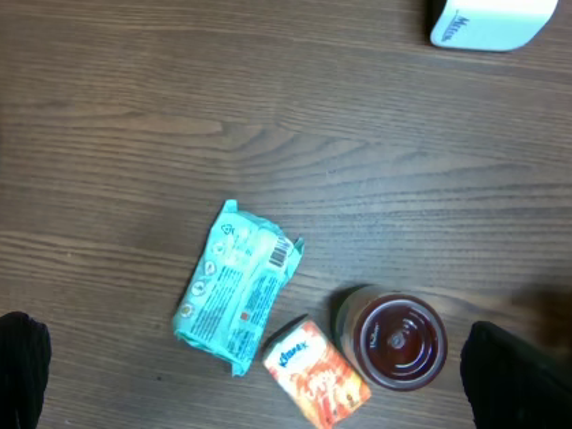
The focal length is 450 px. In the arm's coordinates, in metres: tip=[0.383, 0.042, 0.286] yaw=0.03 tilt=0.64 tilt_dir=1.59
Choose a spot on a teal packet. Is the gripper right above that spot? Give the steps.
Teal packet: pixel (251, 257)
Spot straight below the gripper: (247, 286)
Offset right in the picture ≈ 0.004 m
Offset up in the picture ≈ 0.023 m
Picture right, in the arm's axes = (cos(yaw), sin(yaw)) = (cos(0.03), sin(0.03)) = (1.000, 0.030)
Picture up, in the arm's axes = (-sin(yaw), cos(yaw)) = (-0.030, 1.000)
Move = offset right × picture right + offset up × picture up = 0.004 × (1.000, 0.030) + 0.023 × (-0.030, 1.000) = (0.003, 0.023) m
Goal = tip + move = (0.383, 0.042) + (0.003, 0.023) = (0.386, 0.065) m
Distance to move = √(0.003² + 0.023²) = 0.023 m
Lined up (within 0.02 m)? 0.023 ≥ 0.02, so no
